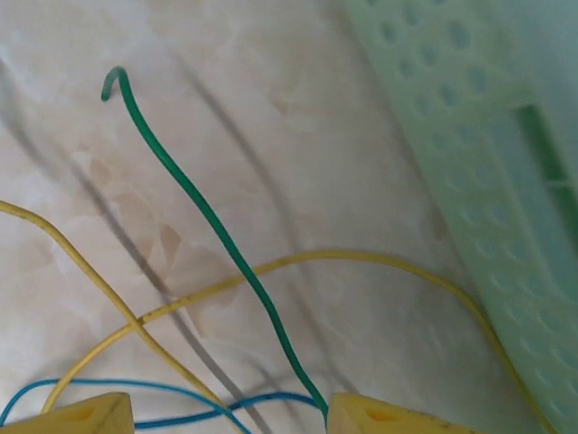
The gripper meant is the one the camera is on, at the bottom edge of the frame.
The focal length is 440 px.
fingertip aim correction toward the bright green basket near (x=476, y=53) (cm; use signs: + is right and up) ... [+7, +7]
camera range to the bright green basket (cm) ... 12
